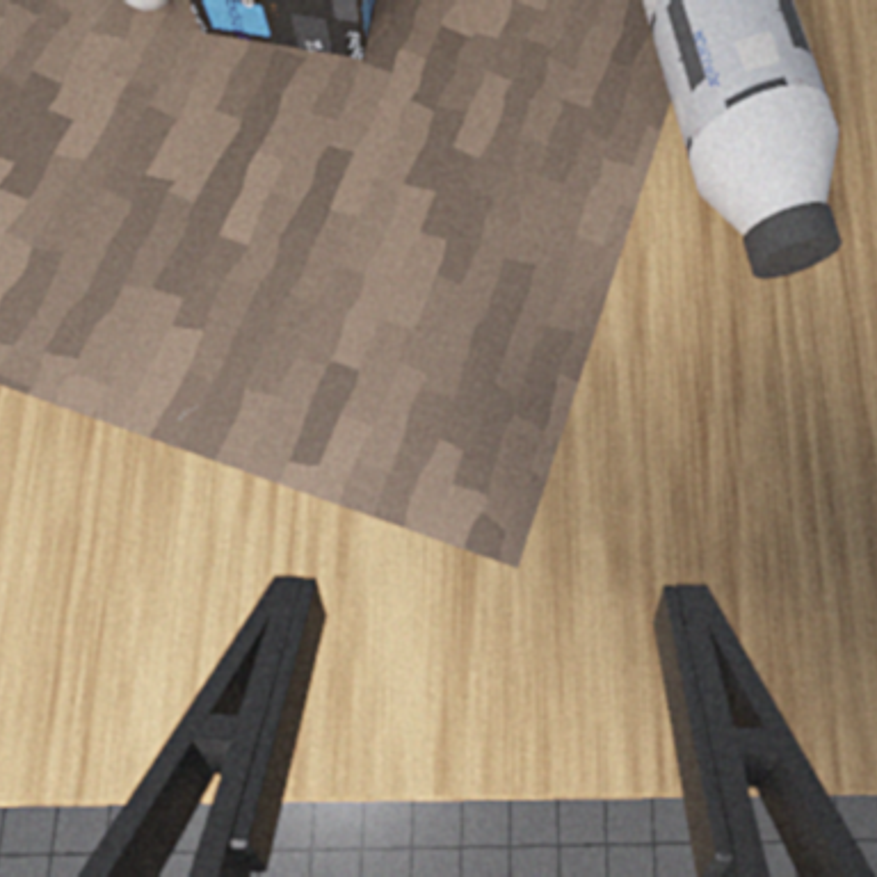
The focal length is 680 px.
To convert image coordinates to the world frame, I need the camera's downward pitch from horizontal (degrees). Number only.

77

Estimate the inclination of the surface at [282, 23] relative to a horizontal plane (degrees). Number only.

90

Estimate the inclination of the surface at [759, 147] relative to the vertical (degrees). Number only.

48

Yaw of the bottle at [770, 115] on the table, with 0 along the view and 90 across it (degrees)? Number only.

10

